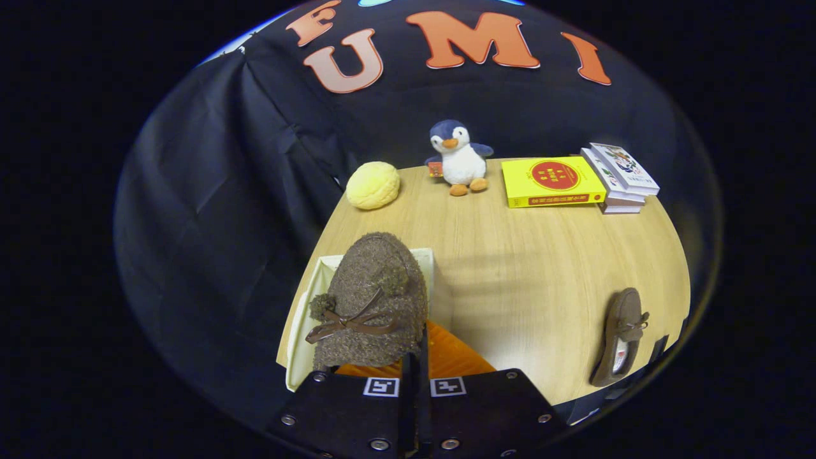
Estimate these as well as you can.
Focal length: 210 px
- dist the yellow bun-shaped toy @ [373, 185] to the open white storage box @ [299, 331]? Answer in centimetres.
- ~44 centimetres
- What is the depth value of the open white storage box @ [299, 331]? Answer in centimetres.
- ~24 centimetres
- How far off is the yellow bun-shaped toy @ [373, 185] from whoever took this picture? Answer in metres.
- ~0.54 metres
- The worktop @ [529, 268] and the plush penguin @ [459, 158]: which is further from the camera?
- The plush penguin
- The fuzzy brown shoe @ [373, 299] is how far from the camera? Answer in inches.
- ~5 inches
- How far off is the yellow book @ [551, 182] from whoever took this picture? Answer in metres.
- ~0.43 metres
